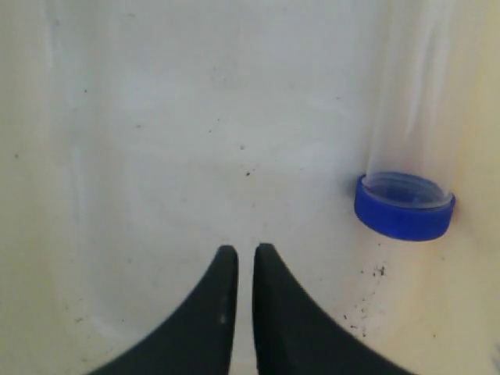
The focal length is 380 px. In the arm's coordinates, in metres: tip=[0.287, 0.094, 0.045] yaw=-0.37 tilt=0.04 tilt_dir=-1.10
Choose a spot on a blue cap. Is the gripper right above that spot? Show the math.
Blue cap: pixel (401, 223)
Going straight down, the gripper lands at: (243, 207)
Gap right in the picture: about 0.054 m
Gap up in the picture: about 0.009 m (measured in the arm's xy plane; from this camera angle, the point appears below the landing spot)
Picture right, in the arm's axes = (cos(yaw), sin(yaw)) = (cos(-0.37), sin(-0.37)) = (0.932, -0.362)
Picture up, in the arm's axes = (-sin(yaw), cos(yaw)) = (0.362, 0.932)
Move = gap right * picture right + gap up * picture up = 0.054 * (0.932, -0.362) + 0.009 * (0.362, 0.932) = (0.054, -0.011) m
Target = tip + move = (0.287, 0.094) + (0.054, -0.011) = (0.341, 0.083) m
Length of the move = sqrt(0.054^2 + (-0.011)^2) = 0.055 m
Lined up (within 0.02 m)? 0.055 >= 0.02, so no
